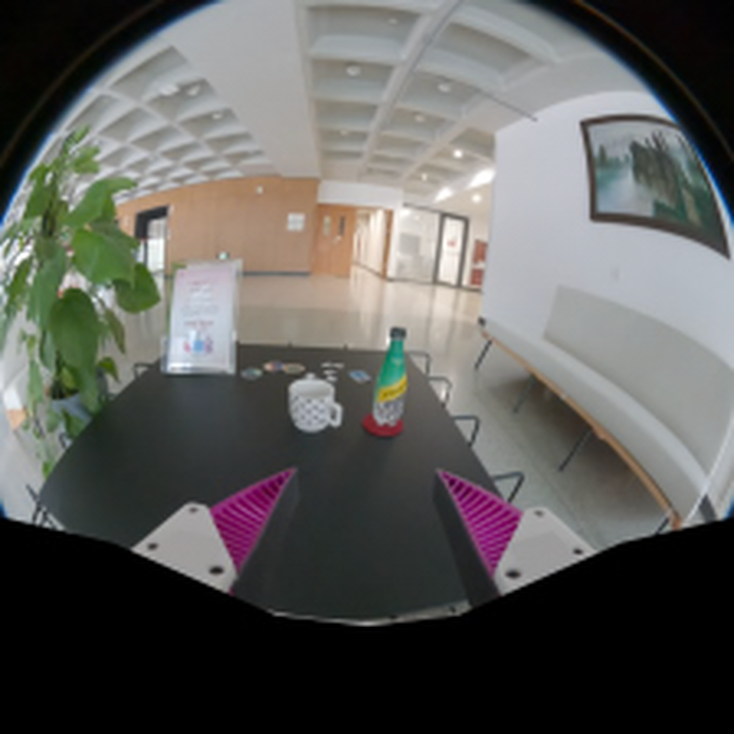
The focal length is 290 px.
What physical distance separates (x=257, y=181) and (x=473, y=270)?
6729 millimetres

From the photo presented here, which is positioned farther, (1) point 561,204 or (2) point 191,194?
(2) point 191,194

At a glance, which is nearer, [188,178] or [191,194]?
[188,178]

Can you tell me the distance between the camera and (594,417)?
898 millimetres

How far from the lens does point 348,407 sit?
0.672m

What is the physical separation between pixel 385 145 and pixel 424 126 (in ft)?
4.065

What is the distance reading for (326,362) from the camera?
91.7 centimetres

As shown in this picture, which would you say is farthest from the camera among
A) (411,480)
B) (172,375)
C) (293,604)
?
(172,375)

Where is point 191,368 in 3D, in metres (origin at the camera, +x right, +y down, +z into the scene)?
(-0.512, 0.007, 0.724)

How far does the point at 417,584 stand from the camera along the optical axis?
0.892 feet

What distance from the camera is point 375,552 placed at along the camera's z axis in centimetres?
32.0

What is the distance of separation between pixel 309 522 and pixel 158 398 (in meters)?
0.519

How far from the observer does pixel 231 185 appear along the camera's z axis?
6010mm

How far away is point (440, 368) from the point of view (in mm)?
2091

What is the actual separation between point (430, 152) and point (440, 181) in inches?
90.51

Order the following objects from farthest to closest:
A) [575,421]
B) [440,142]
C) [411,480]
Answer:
[440,142]
[575,421]
[411,480]

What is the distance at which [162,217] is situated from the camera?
589.9 centimetres

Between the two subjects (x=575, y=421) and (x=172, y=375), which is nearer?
(x=172, y=375)

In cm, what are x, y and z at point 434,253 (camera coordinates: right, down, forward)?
(190.9, -321.1, 762.2)

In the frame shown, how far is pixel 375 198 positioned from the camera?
6.972 metres

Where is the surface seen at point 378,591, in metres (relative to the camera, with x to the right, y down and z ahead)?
(0.013, 0.268, 0.261)

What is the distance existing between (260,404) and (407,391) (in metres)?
0.394

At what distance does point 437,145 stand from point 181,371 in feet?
17.008
